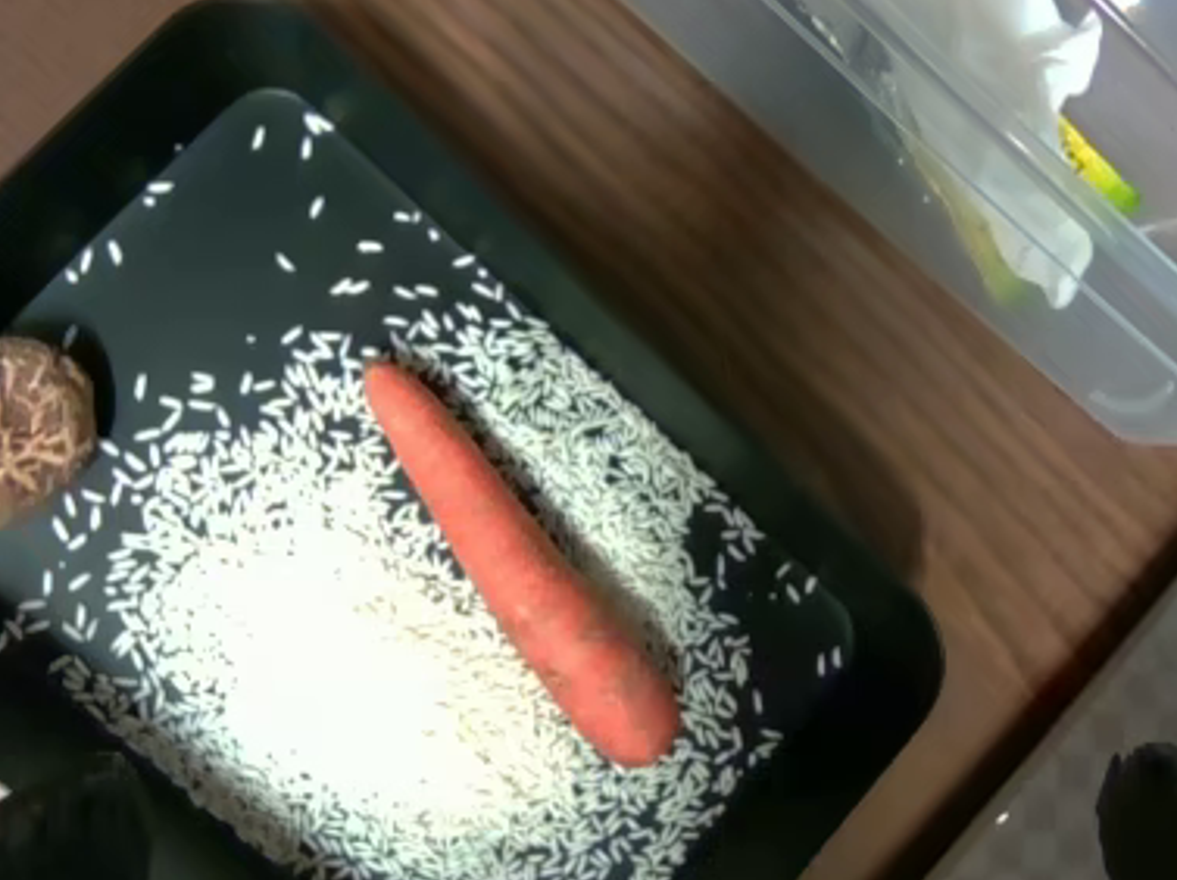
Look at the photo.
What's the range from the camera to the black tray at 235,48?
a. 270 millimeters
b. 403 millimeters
a
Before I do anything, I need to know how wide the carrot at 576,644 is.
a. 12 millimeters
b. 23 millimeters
b
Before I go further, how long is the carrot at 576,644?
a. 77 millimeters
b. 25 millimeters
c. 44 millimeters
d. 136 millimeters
d
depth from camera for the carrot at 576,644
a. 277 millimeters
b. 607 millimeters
a
